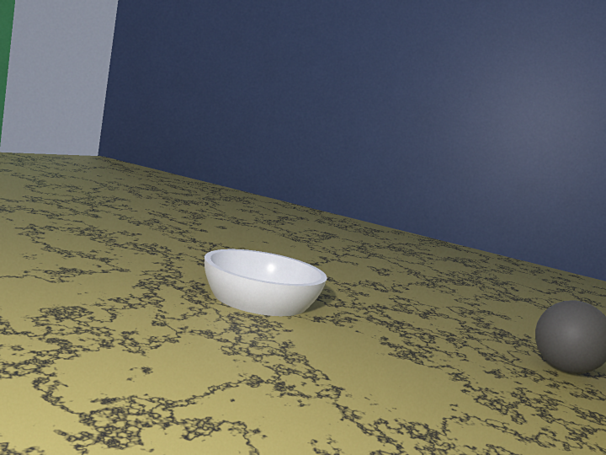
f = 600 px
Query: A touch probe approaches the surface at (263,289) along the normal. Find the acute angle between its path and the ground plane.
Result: 12°
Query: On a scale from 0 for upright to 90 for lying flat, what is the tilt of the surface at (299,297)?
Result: 19°
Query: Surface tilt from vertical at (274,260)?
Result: 12°
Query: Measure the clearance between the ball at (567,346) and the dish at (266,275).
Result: 16.3 cm
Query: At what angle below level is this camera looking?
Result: 10°
